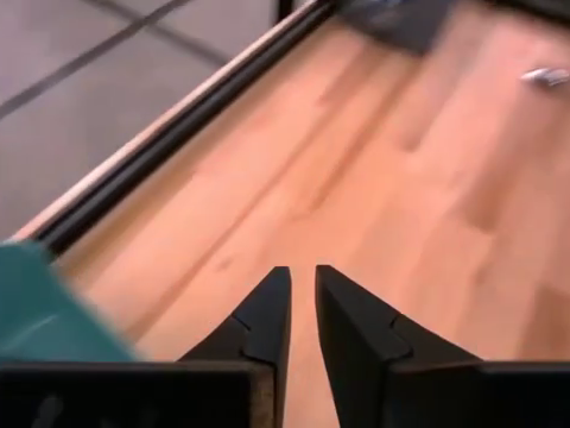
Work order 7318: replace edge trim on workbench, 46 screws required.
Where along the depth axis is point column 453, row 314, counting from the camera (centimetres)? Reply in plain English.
Approximately 28.9 centimeters.
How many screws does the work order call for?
46 screws
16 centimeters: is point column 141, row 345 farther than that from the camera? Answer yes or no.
Yes
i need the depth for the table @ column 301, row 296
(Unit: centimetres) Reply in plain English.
I'd say 28.7 centimeters.
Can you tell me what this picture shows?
A blurry close view shows black gripper fingers over a light wooden surface with a dark edge, a teal object at the lower left and a grey tiled floor beyond.
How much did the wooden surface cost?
I can't tell its price from a photo.
